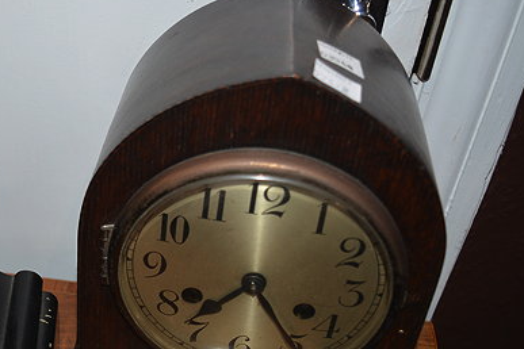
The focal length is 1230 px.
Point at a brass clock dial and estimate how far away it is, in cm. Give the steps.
Pixel: (257, 264)
Endpoints: (119, 256), (393, 275)
Size in pixels = sqrt((393 - 119)^2 + (275 - 256)^2) = 275 px
Physical size: about 15.2 cm
Distance = focal length * physical size / size in pixels = 1230 * 15.2 / 275 = 68.0 cm
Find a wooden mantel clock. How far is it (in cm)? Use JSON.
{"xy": [256, 246], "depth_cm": 67.4}
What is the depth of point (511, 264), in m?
0.921
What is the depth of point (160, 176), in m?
0.663
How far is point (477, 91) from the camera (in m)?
0.800
